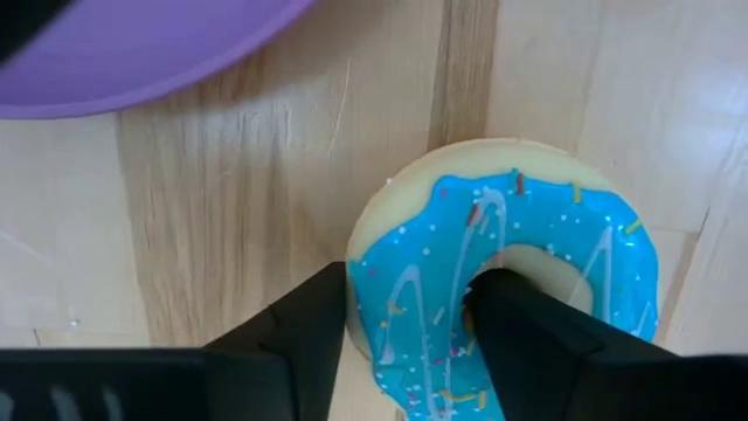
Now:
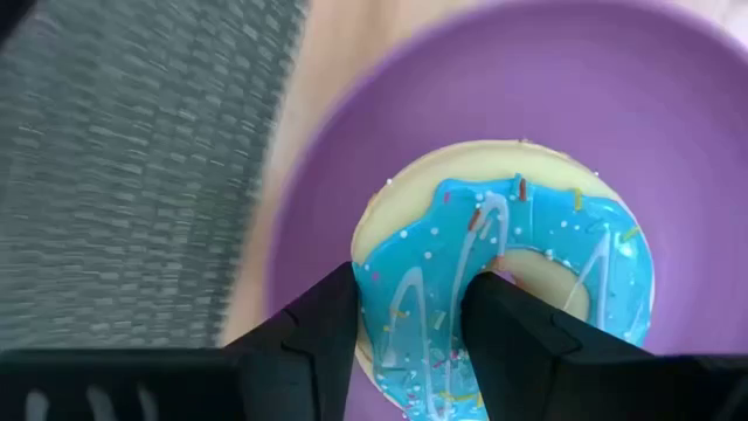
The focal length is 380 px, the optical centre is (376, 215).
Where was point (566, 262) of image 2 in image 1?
moved
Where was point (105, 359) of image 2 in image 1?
on the gripper
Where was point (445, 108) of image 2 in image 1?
out of view
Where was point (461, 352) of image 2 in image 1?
moved
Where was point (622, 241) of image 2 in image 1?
moved
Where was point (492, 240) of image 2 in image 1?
moved
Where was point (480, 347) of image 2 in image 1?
on the gripper
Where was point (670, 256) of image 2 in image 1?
out of view
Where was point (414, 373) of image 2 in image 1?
moved
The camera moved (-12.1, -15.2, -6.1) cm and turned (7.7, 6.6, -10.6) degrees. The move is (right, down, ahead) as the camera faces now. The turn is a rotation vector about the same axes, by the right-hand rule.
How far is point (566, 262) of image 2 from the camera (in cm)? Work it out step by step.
In image 1: it moved, so can't triangulate
Estimated depth: about 8.5 cm
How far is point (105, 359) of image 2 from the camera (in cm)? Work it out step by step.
In image 1: it moves with the camera, so can't triangulate
Estimated depth: about 3.5 cm
